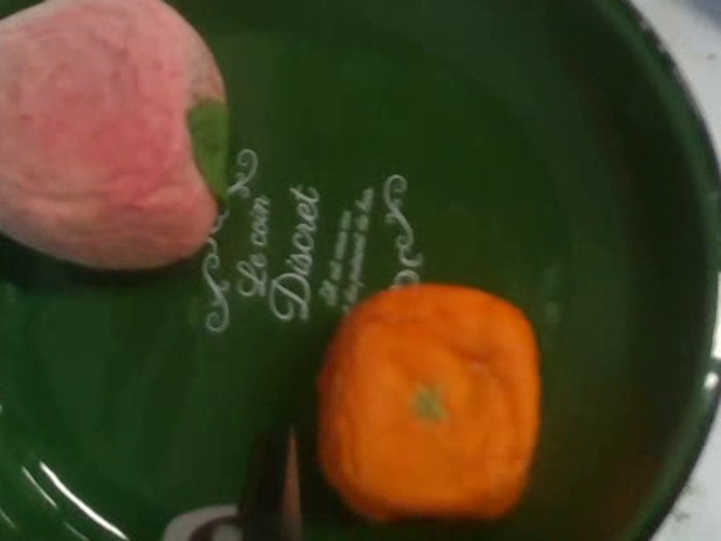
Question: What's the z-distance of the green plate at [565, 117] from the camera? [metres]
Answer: 0.290m.

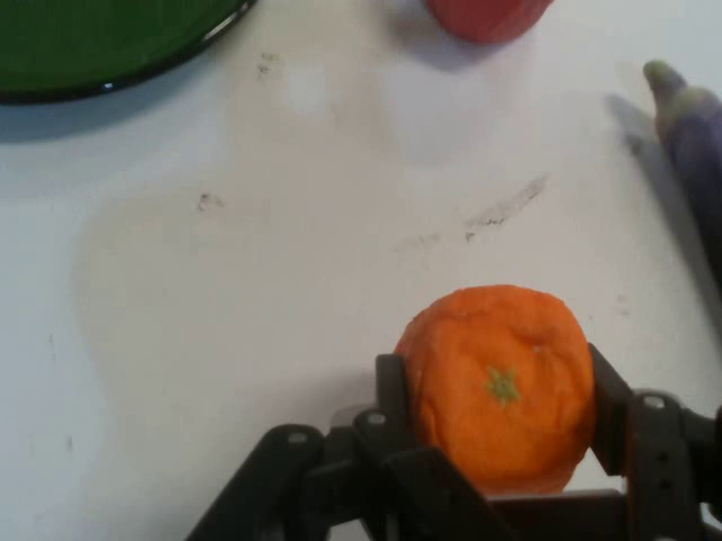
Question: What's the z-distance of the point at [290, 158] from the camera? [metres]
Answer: 0.305m.

